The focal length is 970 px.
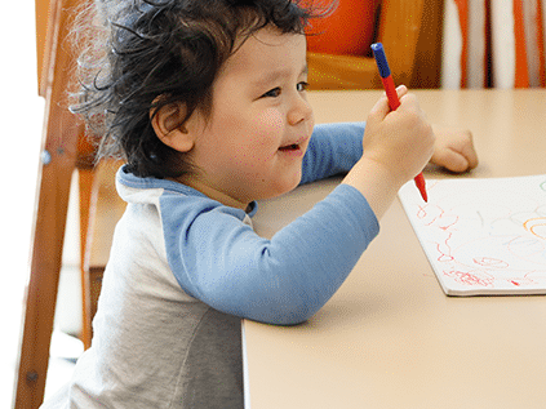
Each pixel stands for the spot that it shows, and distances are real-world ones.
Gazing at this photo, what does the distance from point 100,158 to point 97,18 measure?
0.27 meters

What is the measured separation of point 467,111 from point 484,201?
415 millimetres

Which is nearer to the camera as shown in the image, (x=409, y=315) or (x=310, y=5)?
(x=409, y=315)

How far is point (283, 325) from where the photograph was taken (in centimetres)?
71

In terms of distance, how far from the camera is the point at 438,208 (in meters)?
0.96

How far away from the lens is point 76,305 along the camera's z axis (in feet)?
7.41

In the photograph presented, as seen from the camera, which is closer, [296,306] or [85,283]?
[296,306]

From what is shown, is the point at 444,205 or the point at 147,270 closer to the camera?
the point at 147,270

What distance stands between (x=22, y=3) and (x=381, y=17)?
996 mm

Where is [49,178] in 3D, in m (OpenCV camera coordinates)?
(-0.34, -0.04, 1.45)

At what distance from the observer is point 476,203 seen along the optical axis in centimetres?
97

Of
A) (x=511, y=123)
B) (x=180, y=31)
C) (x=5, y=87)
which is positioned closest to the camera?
(x=180, y=31)

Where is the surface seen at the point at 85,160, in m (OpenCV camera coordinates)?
(-0.34, -0.08, 1.72)

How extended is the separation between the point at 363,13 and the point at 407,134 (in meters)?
0.77

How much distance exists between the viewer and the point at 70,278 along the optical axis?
7.43ft

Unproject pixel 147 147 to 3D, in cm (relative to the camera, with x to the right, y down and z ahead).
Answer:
(-11, -5, 86)

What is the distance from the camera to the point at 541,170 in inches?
42.3

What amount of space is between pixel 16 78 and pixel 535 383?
1.84 m

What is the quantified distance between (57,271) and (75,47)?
36 centimetres

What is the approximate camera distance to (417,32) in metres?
1.53

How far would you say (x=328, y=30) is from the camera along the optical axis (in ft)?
4.91

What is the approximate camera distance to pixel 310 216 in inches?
29.0

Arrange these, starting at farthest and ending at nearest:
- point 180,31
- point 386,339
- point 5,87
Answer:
point 5,87, point 180,31, point 386,339
